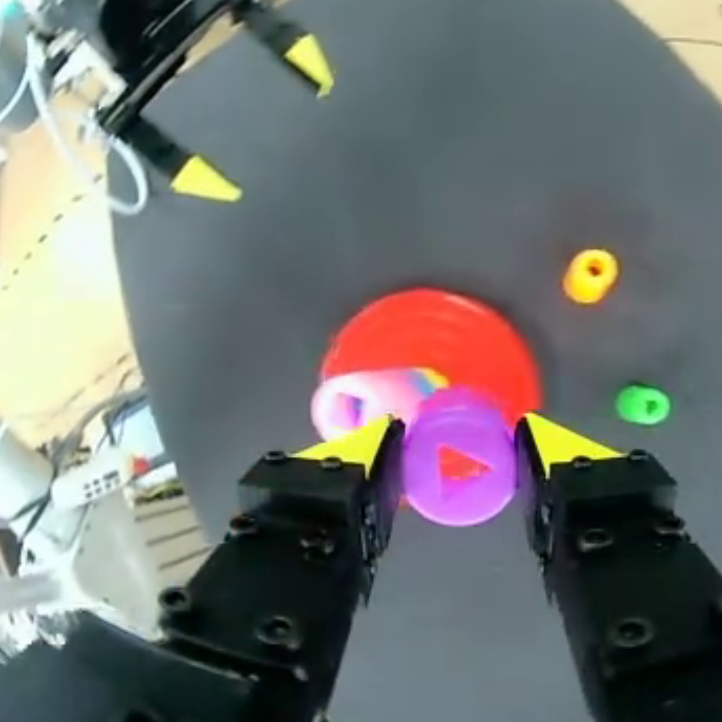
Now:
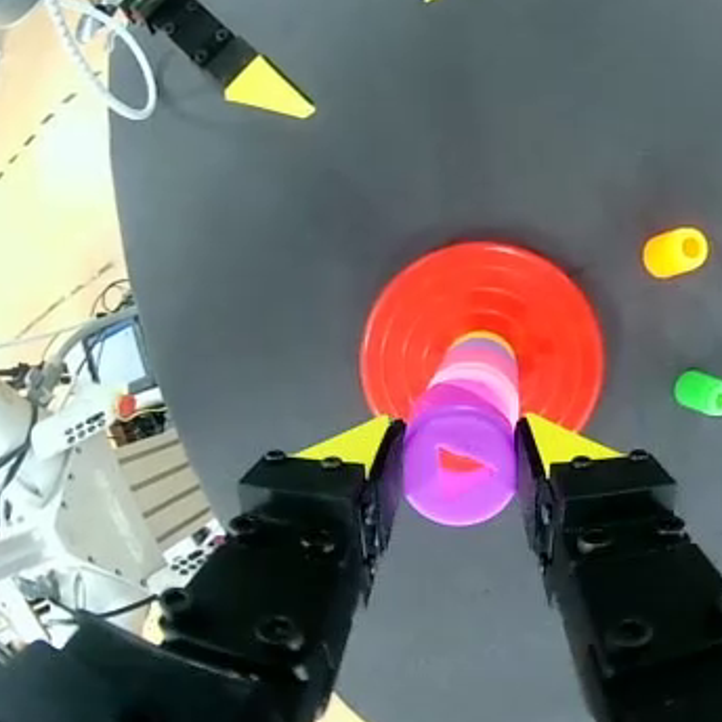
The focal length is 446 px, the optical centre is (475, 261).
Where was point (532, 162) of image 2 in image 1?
[453, 216]
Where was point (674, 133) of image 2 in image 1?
[585, 166]
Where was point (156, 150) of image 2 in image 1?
[148, 239]
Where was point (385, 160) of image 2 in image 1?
[331, 231]
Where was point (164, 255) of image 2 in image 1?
[160, 328]
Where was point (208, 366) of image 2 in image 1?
[201, 420]
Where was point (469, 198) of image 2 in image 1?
[401, 254]
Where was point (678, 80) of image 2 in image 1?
[586, 117]
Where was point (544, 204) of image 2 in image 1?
[467, 251]
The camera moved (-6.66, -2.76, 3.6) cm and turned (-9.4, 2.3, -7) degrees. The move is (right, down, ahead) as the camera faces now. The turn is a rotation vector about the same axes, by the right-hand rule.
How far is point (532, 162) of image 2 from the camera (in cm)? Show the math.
Match in image 1: (453, 216)
Lens distortion: small
Without the rotation = (453, 216) rotated by (9.4, -2.3, 7) degrees = (444, 137)
Shift in x = 444 - 532 = -88 px
Pixels from centre = 444 - 475 = -31 px
Depth = (focal length × move right - pixels from centre × move ahead) / shift = (446 × (-6.66) - (-31) × 3.6) / (-88) = (-2970.36 - (-111.6)) / (-88) = -2858.76 / (-88) = 32.5 cm
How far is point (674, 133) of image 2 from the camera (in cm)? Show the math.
Match in image 1: (585, 166)
Lens distortion: too large to triangulate
Depth ≈ 32.2 cm
